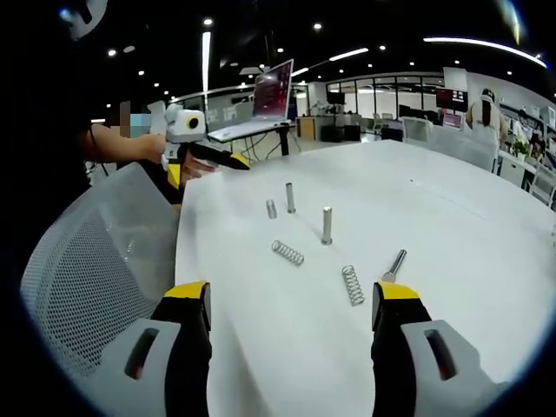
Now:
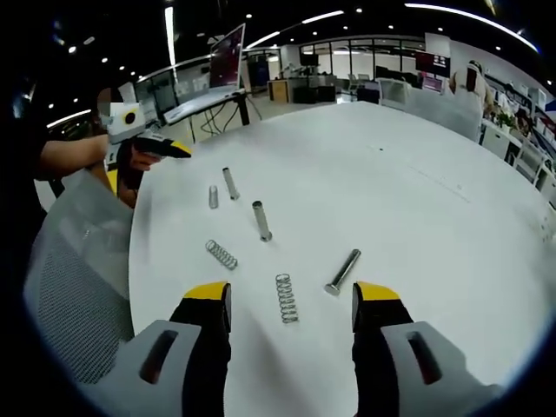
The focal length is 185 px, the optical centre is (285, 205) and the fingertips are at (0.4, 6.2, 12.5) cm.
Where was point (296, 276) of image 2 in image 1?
[357, 270]
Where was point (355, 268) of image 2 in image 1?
[402, 263]
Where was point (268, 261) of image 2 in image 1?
[330, 259]
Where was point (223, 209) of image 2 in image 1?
[282, 220]
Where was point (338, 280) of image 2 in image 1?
[393, 270]
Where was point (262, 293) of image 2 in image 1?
[329, 283]
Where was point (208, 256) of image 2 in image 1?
[274, 255]
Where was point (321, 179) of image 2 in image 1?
[365, 201]
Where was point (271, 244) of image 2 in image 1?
[332, 247]
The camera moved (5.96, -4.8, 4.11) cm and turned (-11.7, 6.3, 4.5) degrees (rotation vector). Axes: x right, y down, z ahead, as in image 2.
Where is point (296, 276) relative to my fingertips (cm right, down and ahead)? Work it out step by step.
Same point in image 1: (357, 270)
Lens distortion: small
Corrected for the turn = (357, 270) rotated by (11.7, -6.3, -4.5) degrees = (335, 224)
Disparity in y = 224 - 276 = -52 px
Pixels from centre = 224 - 205 = 19 px
Depth = (focal length * move down - pixels from centre * move ahead) / disparity = (185 * (-4.8) - 19 * 4.11) / (-52) = (-888 - 78.09) / (-52) = -966.09 / (-52) = 18.6 cm
Right of the camera ~ 1.2 cm
Down from the camera ~ 7.5 cm
From the fingertips = (right, down, depth) - fingertips = (1.2, 7.5, 18.6) - (0.4, 6.2, 12.5) = (0.8, 1.3, 6.1) cm
Would closing now pinch that exact spot? no
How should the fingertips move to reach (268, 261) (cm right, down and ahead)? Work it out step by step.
Same point in image 1: (330, 259)
Lens distortion: small
Corrected for the turn = (330, 259) rotated by (11.7, -6.3, -4.5) degrees = (310, 216)
Disparity in y = 216 - 261 = -45 px
Pixels from centre = 216 - 205 = 11 px
Depth = (focal length * move down - pixels from centre * move ahead) / disparity = (185 * (-4.8) - 11 * 4.11) / (-45) = (-888 - 45.21) / (-45) = -933.21 / (-45) = 20.7 cm
Right of the camera ~ -2.0 cm
Down from the camera ~ 6.5 cm
From the fingertips = (right, down, depth) - fingertips = (-2.0, 6.5, 20.7) - (0.4, 6.2, 12.5) = (-2.4, 0.3, 8.2) cm
Would closing now pinch that exact spot? no
